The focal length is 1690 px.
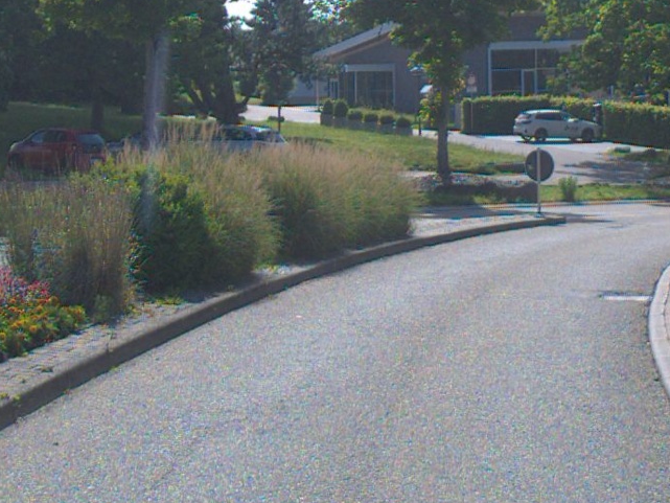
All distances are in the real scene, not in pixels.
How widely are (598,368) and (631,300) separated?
215 inches

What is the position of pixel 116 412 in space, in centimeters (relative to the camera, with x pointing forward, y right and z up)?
(938, -120, -84)

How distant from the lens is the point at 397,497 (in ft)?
23.8

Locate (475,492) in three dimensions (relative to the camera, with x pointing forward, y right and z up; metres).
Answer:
(7.26, 0.60, -0.97)

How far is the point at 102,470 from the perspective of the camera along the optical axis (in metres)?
7.85

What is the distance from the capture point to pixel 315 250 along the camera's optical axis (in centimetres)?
1927

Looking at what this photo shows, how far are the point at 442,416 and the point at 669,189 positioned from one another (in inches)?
1766

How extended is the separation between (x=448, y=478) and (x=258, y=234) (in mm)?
8855

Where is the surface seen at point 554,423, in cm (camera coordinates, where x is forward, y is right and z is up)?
(907, 117, -87)

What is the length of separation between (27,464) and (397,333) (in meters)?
5.71

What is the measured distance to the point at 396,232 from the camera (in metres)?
23.5

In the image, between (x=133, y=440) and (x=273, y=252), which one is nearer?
(x=133, y=440)

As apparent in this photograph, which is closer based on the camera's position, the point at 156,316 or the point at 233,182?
the point at 156,316

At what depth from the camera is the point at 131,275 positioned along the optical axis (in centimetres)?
1319

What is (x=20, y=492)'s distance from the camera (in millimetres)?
7386

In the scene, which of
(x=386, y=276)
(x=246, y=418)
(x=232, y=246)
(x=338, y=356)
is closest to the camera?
(x=246, y=418)

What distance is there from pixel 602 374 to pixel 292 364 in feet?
6.79

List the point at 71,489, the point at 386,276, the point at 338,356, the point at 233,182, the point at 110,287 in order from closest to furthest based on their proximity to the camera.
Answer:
1. the point at 71,489
2. the point at 338,356
3. the point at 110,287
4. the point at 233,182
5. the point at 386,276

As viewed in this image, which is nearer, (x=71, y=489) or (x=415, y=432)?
(x=71, y=489)

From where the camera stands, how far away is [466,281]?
1811 cm

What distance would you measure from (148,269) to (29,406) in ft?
17.8

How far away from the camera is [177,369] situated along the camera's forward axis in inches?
439

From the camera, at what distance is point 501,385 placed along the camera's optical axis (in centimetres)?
1049
